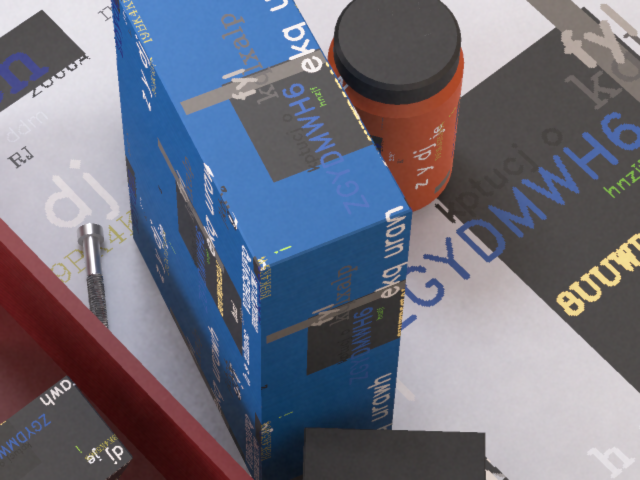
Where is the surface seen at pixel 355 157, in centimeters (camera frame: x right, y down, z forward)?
(1.4, -3.2, 95.2)

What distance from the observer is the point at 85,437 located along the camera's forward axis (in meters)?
1.026

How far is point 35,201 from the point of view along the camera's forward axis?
1178mm

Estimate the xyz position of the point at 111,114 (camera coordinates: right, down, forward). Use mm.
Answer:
(-101, -61, 1204)

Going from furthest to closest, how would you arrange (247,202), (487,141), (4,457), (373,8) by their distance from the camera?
(487,141) > (373,8) > (4,457) > (247,202)

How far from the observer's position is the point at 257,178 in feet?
3.106

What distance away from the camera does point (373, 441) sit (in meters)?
1.052

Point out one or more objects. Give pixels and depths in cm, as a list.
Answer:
- jar (404, 86): 108.4 cm

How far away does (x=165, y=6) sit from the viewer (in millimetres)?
987

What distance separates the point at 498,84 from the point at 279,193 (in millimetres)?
297

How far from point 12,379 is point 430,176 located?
0.213 m

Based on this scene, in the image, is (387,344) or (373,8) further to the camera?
(373,8)

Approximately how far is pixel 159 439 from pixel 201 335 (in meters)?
0.052

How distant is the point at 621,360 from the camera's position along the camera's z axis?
1.141 meters

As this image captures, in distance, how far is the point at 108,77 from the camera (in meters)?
1.215

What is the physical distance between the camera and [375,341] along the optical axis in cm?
102.1

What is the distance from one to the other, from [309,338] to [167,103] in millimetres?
109
